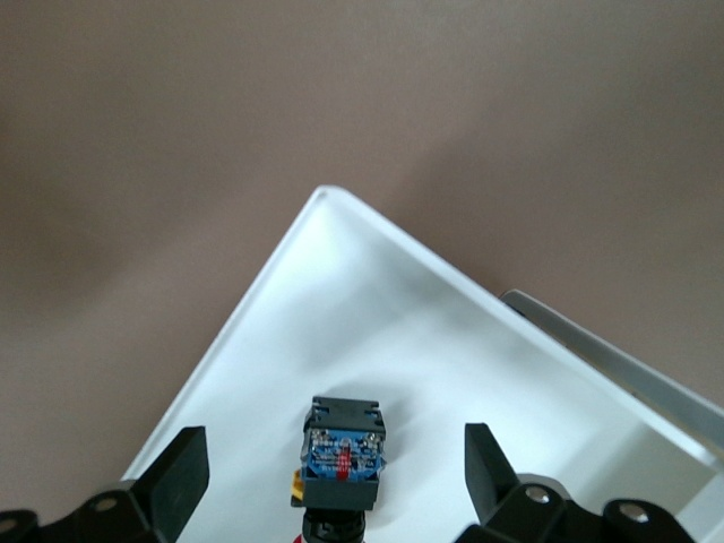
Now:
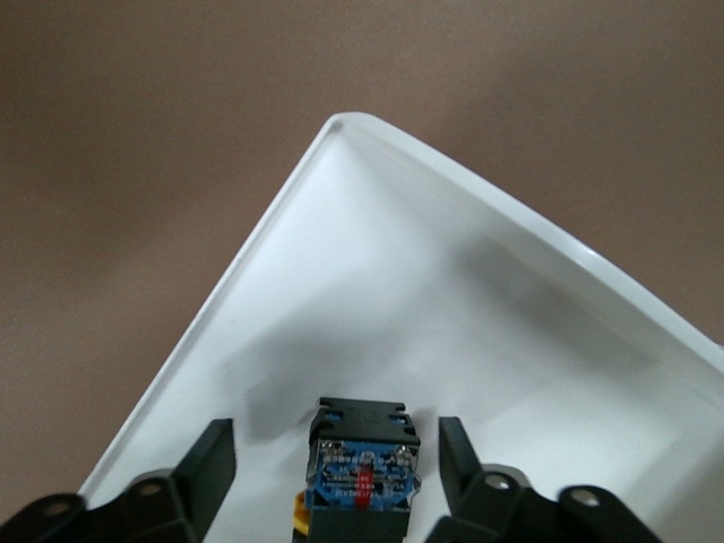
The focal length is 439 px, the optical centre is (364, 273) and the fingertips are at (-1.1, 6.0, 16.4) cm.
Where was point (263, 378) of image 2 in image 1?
[270, 381]
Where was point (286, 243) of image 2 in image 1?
[286, 282]
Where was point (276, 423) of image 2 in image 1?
[281, 416]
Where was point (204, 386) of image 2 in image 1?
[227, 386]
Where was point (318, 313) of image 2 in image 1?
[311, 334]
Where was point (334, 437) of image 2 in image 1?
[321, 427]
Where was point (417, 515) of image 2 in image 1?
[385, 486]
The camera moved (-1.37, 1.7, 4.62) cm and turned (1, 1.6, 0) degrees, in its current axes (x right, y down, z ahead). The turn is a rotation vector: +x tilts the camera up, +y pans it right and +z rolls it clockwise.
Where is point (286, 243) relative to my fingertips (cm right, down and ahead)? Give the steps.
In image 1: (286, 282)
Lens distortion: small
With the camera's turn undone = (286, 282) rotated by (-1, -1.6, 0) degrees = (273, 290)
Shift in y = 290 − 243 = 47 px
Pixels from centre = 290 − 273 = 17 px
Depth = (focal length × move down − pixels from centre × move ahead) ÷ shift = (439 × 1.7 − 17 × 4.62) ÷ 47 = (746.3 − 78.54) ÷ 47 = 667.76 ÷ 47 = 14.2 cm
Right of the camera = (x − centre x) × depth ÷ focal length = (286 − 364) × 14.2 ÷ 439 = -2.5 cm
Down from the camera = (y − centre y) × depth ÷ focal length = (243 − 273) × 14.2 ÷ 439 = -1.0 cm
From the fingertips = (right, down, depth) − fingertips = (-2.5, -1.0, 14.2) − (-1.1, 6.0, 16.4) = (-1.4, -7.0, -2.2) cm
Between the fingers? no
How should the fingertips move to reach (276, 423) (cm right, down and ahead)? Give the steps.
In image 1: (281, 416)
Lens distortion: small
With the camera's turn undone = (281, 416) rotated by (-1, -1.6, 0) degrees = (268, 425)
Shift in x = 268 − 276 = -8 px, too small to triangulate
Depth by eye ≈ 16.3 cm
Right of the camera = (x − centre x) × depth ÷ focal length = (276 − 364) × 16.3 ÷ 439 = -3.3 cm
Down from the camera = (y − centre y) × depth ÷ focal length = (423 − 273) × 16.3 ÷ 439 = 5.6 cm
From the fingertips = (right, down, depth) − fingertips = (-3.3, 5.6, 16.3) − (-1.1, 6.0, 16.4) = (-2.2, -0.4, -0.1) cm
Between the fingers? maybe
